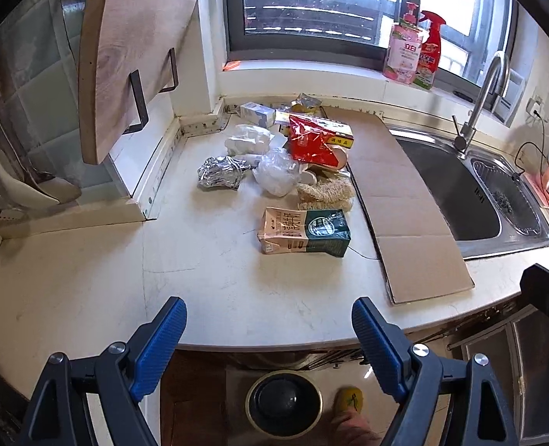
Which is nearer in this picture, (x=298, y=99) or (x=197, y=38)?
(x=197, y=38)

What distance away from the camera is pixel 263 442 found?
64.0 centimetres

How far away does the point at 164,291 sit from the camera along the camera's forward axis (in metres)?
0.271

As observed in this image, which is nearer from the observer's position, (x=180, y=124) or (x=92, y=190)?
(x=92, y=190)

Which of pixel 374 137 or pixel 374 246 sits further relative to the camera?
pixel 374 137

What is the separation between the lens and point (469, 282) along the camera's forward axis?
0.271 meters

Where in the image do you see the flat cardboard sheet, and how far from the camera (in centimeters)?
(395,202), 36.6 centimeters

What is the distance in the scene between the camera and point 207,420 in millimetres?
459

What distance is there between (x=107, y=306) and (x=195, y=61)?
1.535ft

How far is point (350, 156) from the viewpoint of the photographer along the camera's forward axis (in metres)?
0.440

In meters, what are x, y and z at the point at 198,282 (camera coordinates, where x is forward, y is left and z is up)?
(0.281, 0.095, -0.074)

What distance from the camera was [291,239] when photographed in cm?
28.7

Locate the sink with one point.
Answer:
[457, 195]

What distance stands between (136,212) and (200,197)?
10.7 centimetres

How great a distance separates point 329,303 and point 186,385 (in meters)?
0.335

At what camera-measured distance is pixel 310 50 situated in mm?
566

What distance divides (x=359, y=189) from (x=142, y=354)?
0.380 metres

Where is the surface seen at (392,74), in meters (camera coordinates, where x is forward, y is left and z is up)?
(0.533, -0.344, 0.436)

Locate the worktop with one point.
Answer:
(210, 284)

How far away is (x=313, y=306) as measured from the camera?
0.872ft
